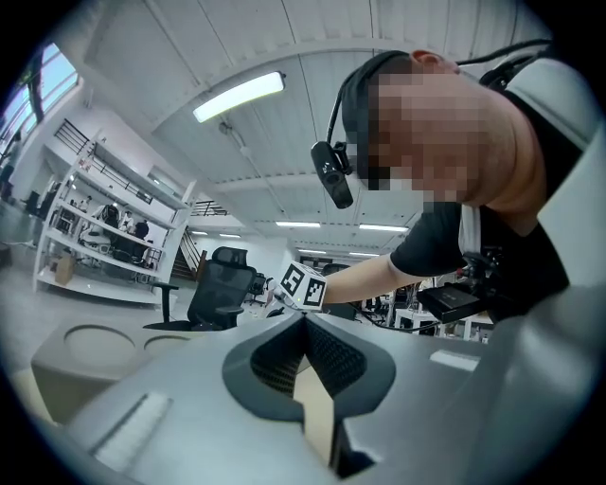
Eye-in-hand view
Query: closer to camera: point <321, 203> or point <338, 257>?
Result: point <321, 203>
Query: Is point <311, 121> nearer the camera than point <359, 229> is?
Result: yep
Query: How far away from the viewer does point <300, 115> sit? I need it in m.
Result: about 1.38 m
Query: Depth estimate for point <383, 210>, please. I need it in m.
Result: about 2.89 m
